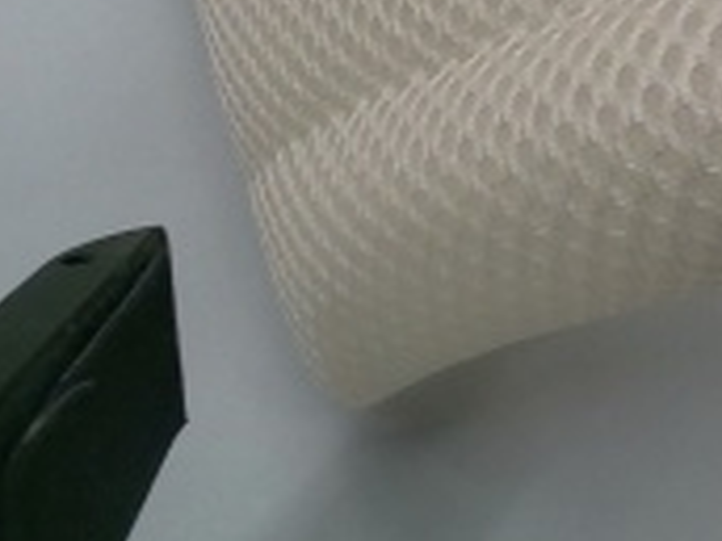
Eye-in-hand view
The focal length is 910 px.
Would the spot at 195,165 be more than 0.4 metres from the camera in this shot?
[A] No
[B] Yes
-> A
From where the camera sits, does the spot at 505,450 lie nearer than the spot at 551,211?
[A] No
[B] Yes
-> A
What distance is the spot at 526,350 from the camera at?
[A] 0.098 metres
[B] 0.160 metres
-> B
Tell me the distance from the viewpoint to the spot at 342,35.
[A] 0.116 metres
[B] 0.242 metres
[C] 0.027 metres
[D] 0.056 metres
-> A
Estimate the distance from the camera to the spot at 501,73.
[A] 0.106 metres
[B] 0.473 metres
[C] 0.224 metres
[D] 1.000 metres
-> A
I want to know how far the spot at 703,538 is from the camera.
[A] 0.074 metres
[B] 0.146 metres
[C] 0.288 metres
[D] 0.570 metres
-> B
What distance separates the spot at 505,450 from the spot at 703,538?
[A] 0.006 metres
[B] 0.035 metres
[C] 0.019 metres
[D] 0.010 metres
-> B
